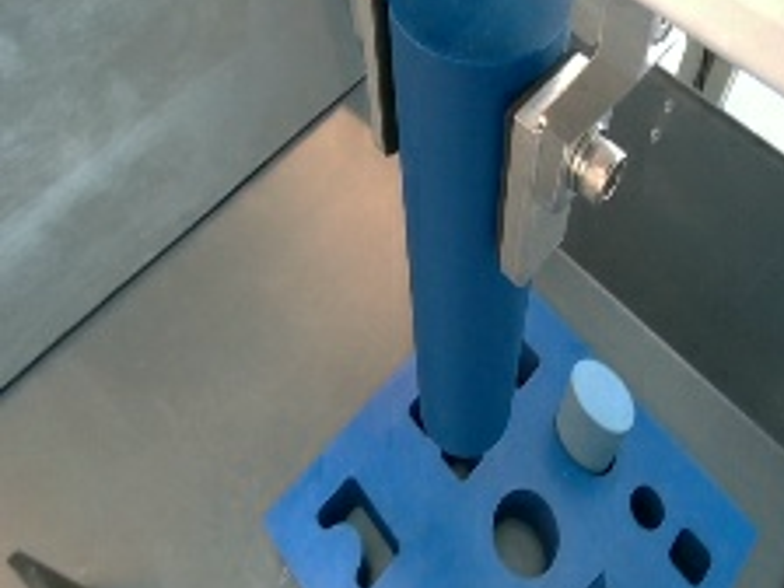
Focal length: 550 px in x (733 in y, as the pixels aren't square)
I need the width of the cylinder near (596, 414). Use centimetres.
4.3 cm
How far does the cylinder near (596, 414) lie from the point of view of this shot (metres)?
0.332 m
